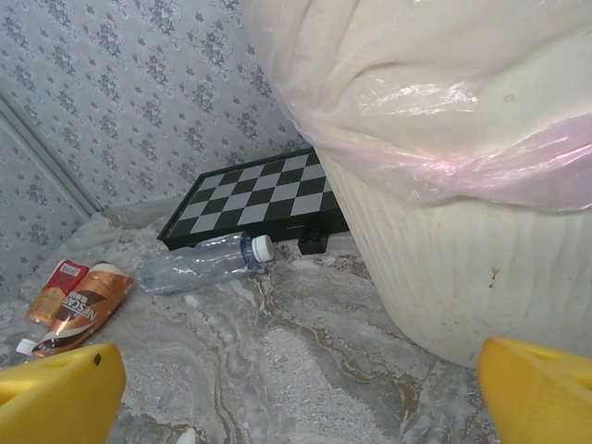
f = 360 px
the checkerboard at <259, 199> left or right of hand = left
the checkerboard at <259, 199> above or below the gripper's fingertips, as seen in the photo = above
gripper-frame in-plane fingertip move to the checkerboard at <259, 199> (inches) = 2 left; 5 down
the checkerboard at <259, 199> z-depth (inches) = 21
